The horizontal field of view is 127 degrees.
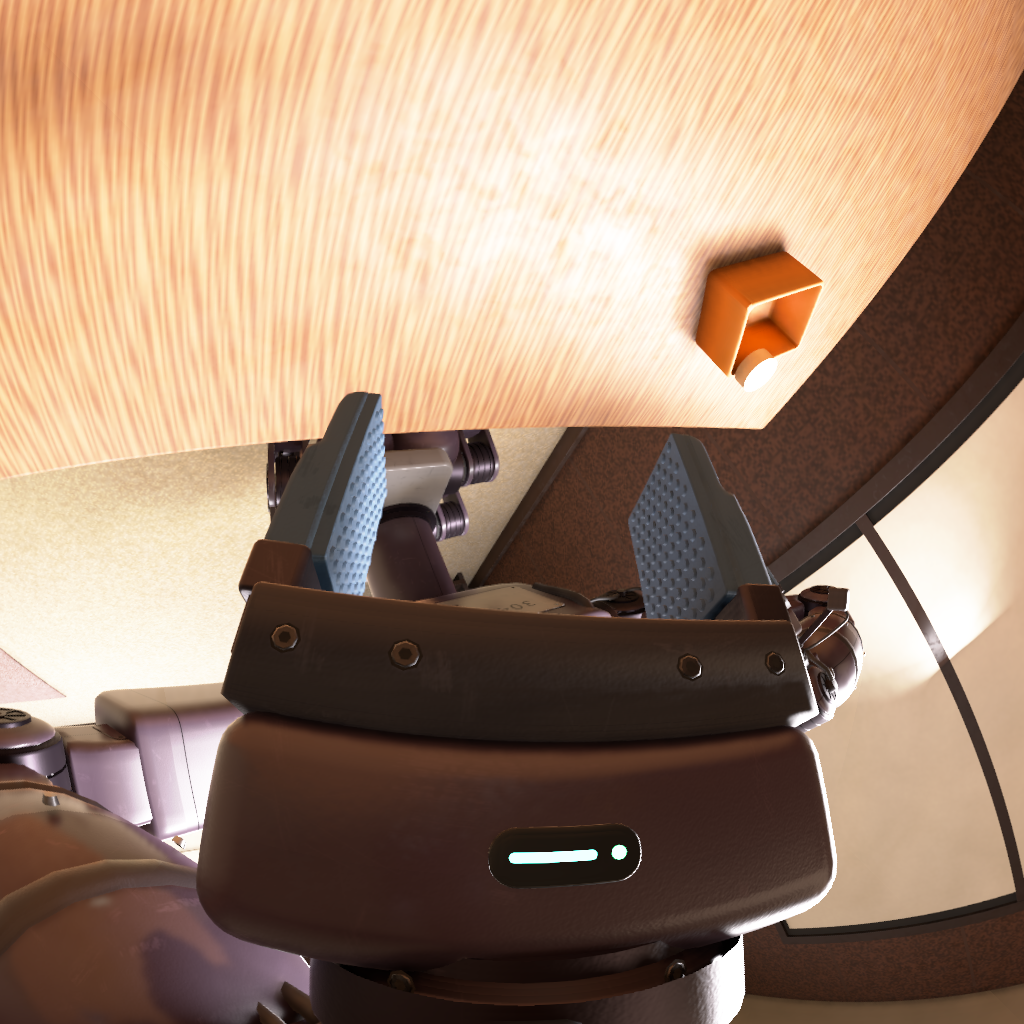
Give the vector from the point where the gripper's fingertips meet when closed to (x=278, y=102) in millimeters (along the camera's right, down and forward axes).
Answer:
(-138, -224, 38)

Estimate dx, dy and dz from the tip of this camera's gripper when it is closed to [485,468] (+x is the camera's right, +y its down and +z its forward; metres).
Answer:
(-0.061, -0.082, 0.888)

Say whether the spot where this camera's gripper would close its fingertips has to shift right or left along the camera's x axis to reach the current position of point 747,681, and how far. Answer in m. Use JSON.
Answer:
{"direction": "right", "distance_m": 0.036}

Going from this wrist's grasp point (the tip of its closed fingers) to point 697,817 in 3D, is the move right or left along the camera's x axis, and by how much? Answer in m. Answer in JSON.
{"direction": "right", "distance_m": 0.023}

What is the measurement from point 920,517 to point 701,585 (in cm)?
121.1

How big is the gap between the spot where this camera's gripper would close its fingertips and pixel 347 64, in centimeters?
26.7

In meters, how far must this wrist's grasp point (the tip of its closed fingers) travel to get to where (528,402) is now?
0.394

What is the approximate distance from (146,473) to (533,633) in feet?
5.304

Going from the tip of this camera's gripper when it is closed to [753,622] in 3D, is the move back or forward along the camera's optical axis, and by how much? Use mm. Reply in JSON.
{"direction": "back", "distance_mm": 57}

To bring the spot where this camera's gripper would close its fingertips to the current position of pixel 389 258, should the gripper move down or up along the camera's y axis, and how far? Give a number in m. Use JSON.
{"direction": "up", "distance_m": 0.173}

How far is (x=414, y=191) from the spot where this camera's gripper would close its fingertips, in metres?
0.254

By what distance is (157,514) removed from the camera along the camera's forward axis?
1317 mm

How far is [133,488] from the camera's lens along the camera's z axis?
3.855 feet

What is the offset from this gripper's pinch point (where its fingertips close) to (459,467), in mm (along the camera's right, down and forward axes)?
(-112, -79, 831)

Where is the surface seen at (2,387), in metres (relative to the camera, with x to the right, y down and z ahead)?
(-0.392, -0.096, 0.189)

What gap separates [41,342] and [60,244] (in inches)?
3.13

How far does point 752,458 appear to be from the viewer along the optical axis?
1304mm

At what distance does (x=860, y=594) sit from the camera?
986 mm

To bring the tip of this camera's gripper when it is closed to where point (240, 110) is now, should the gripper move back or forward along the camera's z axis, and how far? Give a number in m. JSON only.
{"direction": "forward", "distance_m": 0.031}

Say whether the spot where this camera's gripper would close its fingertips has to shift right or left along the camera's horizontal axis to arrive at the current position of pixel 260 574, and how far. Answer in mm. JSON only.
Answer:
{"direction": "left", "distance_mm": 45}
